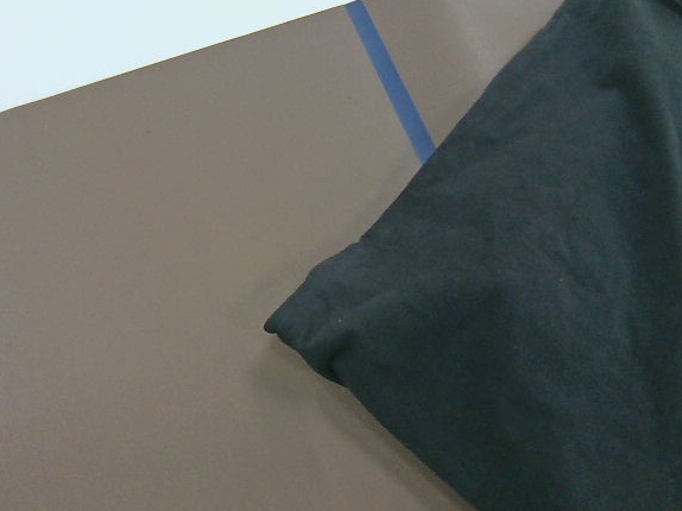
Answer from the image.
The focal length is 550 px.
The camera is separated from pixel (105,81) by 30.1 cm.
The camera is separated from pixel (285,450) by 23.5 cm.
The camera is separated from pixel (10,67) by 32.3 cm.
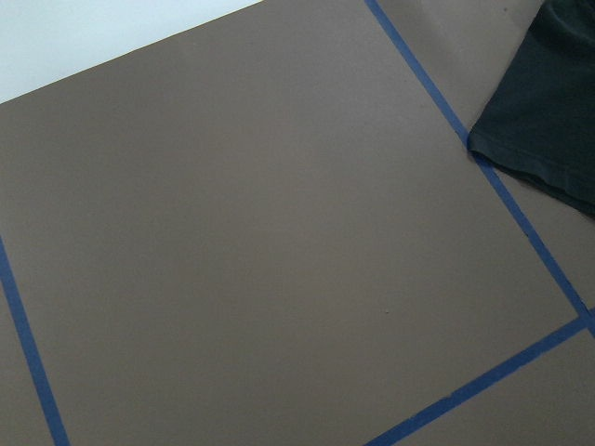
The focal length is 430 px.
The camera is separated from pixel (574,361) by 34.3 cm.
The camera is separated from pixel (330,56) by 41.8 cm.
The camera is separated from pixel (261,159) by 38.6 cm.
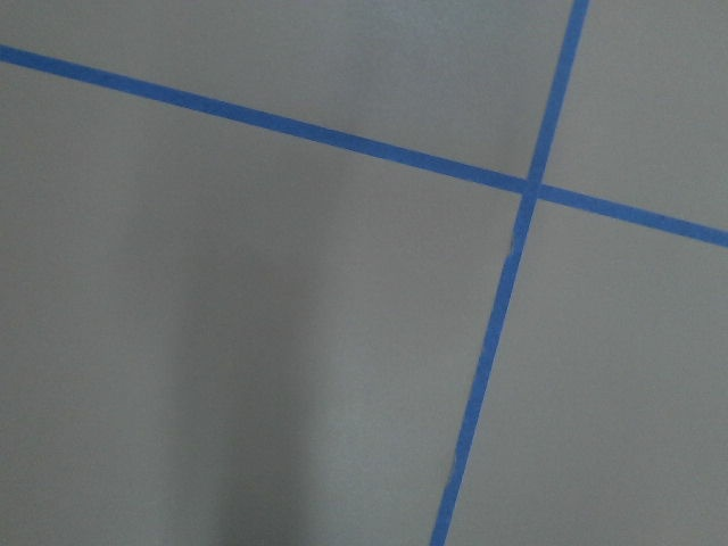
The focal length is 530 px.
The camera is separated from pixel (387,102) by 33.8 cm.
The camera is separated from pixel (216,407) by 34.8 cm.
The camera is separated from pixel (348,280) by 34.5 cm.
